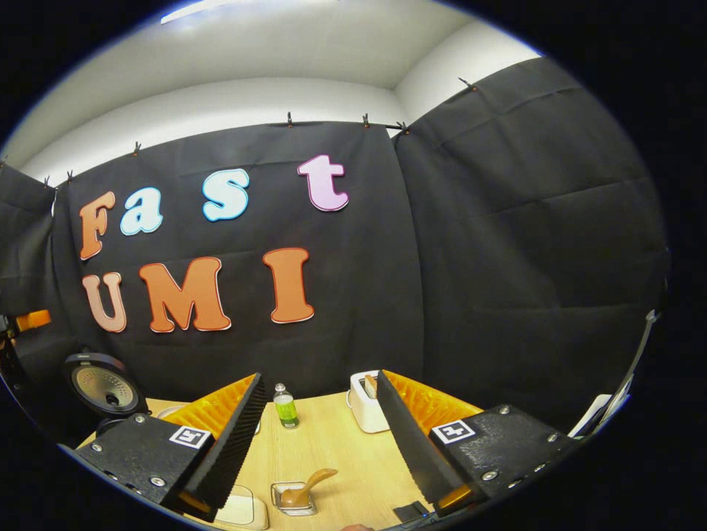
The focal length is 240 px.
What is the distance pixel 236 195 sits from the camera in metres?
0.79

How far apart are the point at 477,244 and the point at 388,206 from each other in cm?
40.6

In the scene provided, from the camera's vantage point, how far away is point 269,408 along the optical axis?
697 mm

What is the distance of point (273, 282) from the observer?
0.82 m

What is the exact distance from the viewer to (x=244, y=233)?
2.590ft

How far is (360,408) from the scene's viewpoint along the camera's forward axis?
551 millimetres

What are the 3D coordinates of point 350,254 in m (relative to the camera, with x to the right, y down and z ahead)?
(-0.009, -0.046, 0.903)

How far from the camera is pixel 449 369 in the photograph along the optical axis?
80.6 centimetres

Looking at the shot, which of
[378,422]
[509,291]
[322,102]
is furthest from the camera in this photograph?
[322,102]

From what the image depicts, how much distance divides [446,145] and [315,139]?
57.4 centimetres

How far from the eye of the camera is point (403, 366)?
926mm

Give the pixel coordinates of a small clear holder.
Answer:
(293,498)

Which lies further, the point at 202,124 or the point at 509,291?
the point at 202,124

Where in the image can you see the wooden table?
[344,450]

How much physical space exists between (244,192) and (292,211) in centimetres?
21.3

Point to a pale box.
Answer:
(241, 509)

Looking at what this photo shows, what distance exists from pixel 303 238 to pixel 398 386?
0.79 m

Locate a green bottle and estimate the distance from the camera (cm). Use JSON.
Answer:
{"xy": [286, 407], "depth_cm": 56.0}

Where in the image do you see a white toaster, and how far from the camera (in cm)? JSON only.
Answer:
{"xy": [366, 401], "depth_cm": 52.2}

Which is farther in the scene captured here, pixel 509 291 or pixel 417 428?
pixel 509 291

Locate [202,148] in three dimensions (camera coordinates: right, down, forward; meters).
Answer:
(-0.626, -0.592, 0.745)

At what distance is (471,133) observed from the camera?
0.69 m
